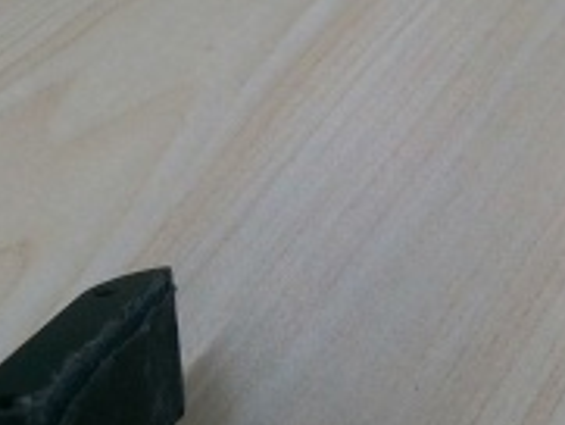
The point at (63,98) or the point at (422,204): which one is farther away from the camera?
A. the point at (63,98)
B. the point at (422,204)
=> A. the point at (63,98)
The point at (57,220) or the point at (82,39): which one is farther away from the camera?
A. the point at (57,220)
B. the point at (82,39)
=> B. the point at (82,39)
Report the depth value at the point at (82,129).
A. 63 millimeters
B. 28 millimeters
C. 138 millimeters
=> C. 138 millimeters
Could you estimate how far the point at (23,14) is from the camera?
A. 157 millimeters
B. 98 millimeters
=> A. 157 millimeters
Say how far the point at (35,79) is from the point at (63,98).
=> 8 millimeters
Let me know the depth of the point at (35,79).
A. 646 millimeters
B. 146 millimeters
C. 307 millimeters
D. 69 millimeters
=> B. 146 millimeters
